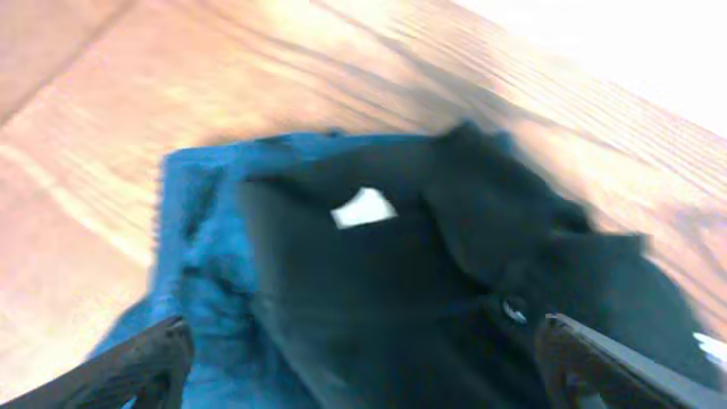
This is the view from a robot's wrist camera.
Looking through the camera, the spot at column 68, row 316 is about 0.254 m away.
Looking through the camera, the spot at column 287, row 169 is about 0.219 m away.
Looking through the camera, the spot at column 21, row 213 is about 0.275 m away.
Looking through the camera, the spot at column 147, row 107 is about 0.309 m away.
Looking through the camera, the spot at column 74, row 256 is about 0.267 m away.
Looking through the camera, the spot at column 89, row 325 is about 0.252 m away.
